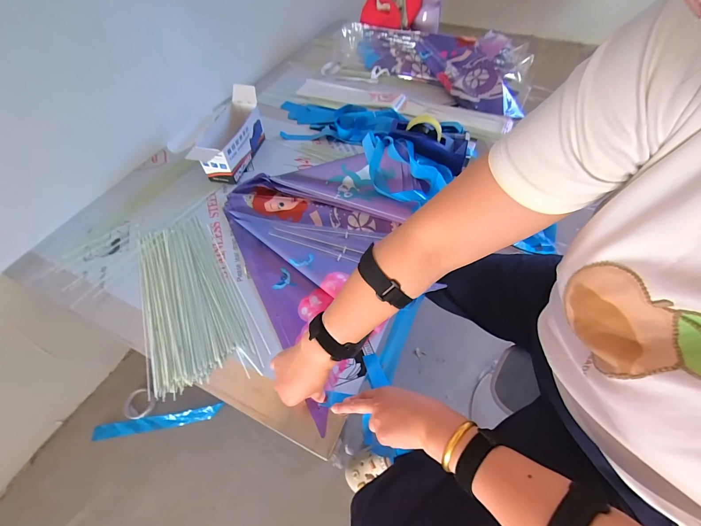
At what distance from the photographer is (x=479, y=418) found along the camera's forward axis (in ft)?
2.846

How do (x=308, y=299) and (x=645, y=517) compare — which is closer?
(x=645, y=517)

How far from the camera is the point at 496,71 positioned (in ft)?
3.555

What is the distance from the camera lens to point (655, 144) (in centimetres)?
19.1

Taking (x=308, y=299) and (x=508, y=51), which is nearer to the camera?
(x=308, y=299)

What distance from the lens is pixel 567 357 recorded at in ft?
1.044

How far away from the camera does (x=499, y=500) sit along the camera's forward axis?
287 mm

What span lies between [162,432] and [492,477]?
95.9 cm

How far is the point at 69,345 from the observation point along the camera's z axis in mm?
852

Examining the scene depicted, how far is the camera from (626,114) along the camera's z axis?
18.9cm

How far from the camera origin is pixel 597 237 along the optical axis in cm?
23.1

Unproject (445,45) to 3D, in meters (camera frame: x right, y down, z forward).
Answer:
(0.350, -0.796, 1.109)

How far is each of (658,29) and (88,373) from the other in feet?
4.332

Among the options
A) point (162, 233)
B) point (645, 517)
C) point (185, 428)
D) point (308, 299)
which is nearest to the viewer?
point (645, 517)

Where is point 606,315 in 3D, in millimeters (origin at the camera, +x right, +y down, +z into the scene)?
(196, 41, 232)

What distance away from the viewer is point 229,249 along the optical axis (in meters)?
0.674

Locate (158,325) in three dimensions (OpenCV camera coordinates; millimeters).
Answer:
(-363, 118, 573)

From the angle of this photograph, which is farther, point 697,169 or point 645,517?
point 645,517

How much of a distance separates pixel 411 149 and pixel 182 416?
99.7 centimetres

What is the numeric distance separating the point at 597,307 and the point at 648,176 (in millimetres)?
100

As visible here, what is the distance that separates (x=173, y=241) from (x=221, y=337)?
0.904 feet

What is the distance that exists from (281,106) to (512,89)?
80.6 cm

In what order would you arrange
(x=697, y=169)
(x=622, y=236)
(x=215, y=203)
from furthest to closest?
1. (x=215, y=203)
2. (x=622, y=236)
3. (x=697, y=169)
